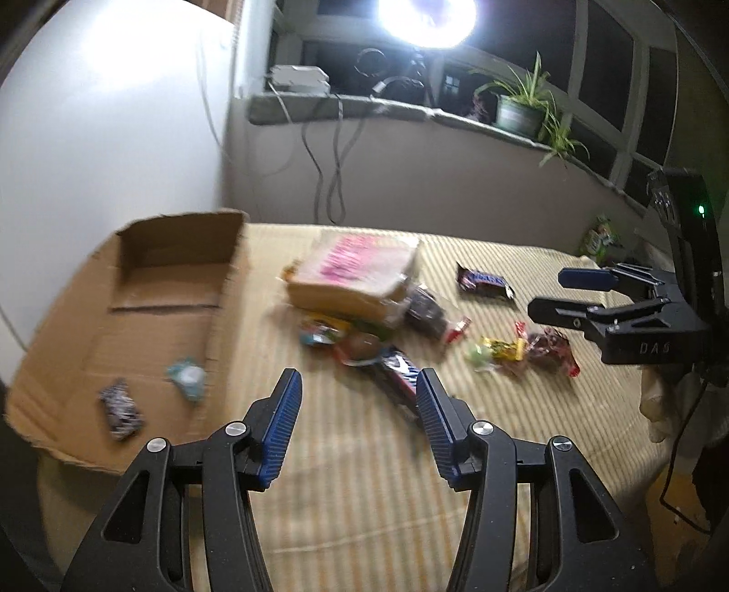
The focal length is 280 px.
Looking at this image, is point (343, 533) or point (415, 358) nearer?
point (343, 533)

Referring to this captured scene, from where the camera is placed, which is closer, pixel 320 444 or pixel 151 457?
pixel 151 457

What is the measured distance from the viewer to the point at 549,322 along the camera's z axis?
0.14m

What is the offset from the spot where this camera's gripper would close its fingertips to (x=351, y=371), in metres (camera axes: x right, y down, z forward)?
(-0.005, 0.018, 0.076)

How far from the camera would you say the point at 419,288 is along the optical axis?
0.830ft

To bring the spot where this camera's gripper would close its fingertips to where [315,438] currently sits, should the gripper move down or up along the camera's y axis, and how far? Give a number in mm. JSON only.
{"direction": "down", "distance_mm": 52}

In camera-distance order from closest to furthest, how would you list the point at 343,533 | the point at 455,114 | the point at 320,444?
the point at 343,533, the point at 320,444, the point at 455,114

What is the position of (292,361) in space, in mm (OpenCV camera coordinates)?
(-51, 46, 208)

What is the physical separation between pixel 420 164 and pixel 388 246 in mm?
479

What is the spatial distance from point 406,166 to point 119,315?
0.64 metres

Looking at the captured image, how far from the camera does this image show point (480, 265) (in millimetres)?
357

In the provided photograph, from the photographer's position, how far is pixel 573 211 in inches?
27.64

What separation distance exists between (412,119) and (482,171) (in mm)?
230

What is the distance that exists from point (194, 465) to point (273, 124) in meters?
0.66

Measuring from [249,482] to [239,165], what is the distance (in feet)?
2.28

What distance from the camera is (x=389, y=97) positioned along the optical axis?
1.866 ft

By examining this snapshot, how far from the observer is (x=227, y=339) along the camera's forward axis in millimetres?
169

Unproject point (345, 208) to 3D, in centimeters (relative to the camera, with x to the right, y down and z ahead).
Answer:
(-3.5, -23.5, 67.7)

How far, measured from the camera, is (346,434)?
0.17m

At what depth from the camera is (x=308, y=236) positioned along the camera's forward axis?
355 mm

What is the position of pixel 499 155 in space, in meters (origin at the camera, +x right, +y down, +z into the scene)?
(0.368, -0.386, 0.594)

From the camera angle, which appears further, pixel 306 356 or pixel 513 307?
pixel 513 307

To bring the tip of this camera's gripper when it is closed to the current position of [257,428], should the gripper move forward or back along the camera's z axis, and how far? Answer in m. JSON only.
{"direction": "back", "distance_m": 0.056}

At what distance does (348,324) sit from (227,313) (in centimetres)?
9.7

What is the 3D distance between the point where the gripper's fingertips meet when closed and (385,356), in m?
0.07

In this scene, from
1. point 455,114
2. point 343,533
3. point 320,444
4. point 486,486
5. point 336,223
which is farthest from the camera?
point 455,114

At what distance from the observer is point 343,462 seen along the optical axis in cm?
15.2
